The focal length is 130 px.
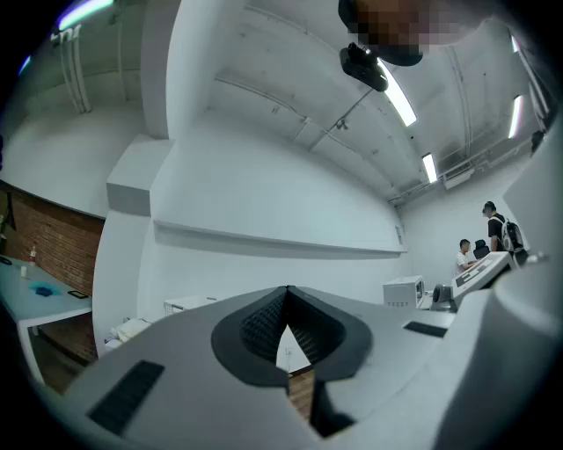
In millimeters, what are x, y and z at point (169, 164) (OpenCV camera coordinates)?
(-917, -469, 820)

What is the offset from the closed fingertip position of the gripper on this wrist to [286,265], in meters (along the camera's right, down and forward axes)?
(0.022, 0.391, 1.220)

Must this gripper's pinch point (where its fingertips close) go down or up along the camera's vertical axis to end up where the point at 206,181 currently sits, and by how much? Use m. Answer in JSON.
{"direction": "up", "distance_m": 0.416}

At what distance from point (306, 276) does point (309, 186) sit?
1.119 m

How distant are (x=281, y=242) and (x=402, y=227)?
15.560 ft

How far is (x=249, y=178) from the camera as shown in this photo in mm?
1266

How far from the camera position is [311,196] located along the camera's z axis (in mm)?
1652

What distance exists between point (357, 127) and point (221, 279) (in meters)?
2.762

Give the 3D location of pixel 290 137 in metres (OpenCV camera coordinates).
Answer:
(0.115, -1.347, 1.871)

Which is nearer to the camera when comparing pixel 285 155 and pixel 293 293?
pixel 293 293

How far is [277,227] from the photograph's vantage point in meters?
1.244

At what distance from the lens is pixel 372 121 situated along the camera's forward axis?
1.570 m

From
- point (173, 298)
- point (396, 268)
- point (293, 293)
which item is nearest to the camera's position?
point (293, 293)

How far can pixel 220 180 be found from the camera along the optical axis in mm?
1103

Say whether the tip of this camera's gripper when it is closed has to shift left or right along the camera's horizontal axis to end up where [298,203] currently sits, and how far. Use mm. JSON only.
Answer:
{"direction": "right", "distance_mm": 165}

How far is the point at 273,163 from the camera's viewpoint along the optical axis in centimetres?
151.1

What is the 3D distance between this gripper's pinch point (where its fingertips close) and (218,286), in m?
1.110

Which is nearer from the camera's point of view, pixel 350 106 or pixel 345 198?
pixel 350 106

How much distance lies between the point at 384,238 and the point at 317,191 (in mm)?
2100

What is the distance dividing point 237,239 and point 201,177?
0.640 meters

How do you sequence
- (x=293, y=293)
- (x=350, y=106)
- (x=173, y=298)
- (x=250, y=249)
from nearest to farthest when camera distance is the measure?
(x=293, y=293) → (x=173, y=298) → (x=250, y=249) → (x=350, y=106)

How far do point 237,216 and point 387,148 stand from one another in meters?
2.969

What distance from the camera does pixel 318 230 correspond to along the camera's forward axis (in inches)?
59.18

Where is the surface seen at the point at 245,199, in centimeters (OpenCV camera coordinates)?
(-34.2, -21.1, 117.2)

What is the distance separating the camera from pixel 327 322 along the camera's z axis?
6.1cm

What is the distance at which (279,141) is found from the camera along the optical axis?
173.4cm
